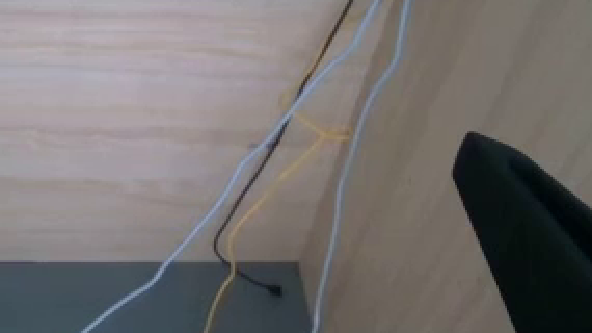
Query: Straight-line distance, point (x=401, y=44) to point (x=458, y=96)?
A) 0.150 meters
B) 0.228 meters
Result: A
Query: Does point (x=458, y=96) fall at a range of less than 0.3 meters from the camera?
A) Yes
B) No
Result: B
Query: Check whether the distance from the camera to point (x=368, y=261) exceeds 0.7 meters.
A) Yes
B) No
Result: A
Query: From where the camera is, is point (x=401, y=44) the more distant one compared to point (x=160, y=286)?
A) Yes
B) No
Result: B
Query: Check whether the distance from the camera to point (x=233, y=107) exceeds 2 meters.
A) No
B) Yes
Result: A
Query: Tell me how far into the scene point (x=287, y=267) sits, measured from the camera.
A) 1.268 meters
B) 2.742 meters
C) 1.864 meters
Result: A
